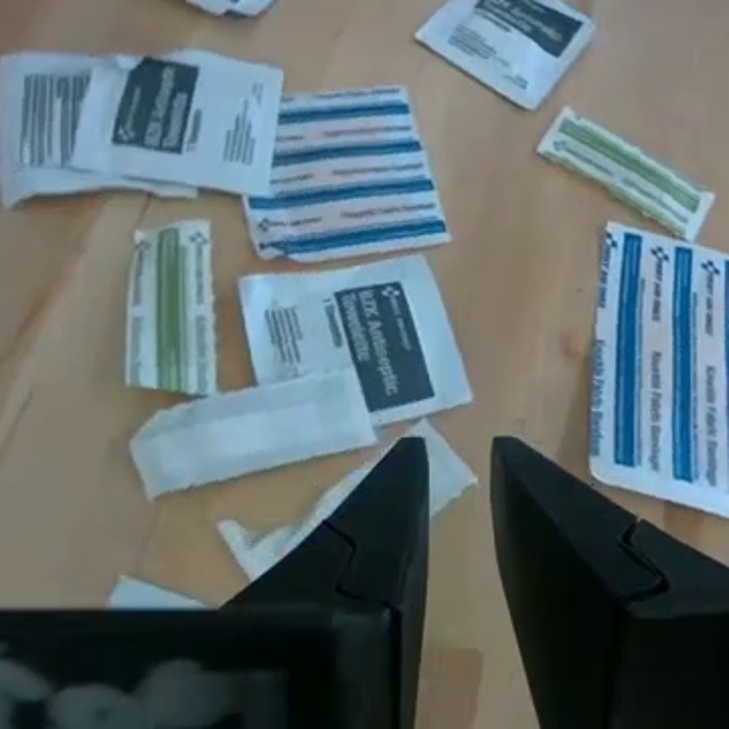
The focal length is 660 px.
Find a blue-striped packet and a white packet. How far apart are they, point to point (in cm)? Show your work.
Blue-striped packet: at (677, 448), depth ≈ 19.0 cm
White packet: at (357, 316), depth ≈ 18.8 cm
Gap across the image ≈ 9.9 cm
Depth gap = 19.0 - 18.8 = 0.2 cm
Straight-line distance = √(gap across the image² + depth gap²) = √(9.9² + 0.2²) = 9.9 cm
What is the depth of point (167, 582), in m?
0.16
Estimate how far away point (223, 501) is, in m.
0.17
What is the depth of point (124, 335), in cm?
17.6
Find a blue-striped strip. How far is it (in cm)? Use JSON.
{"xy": [630, 294], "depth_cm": 20.7}
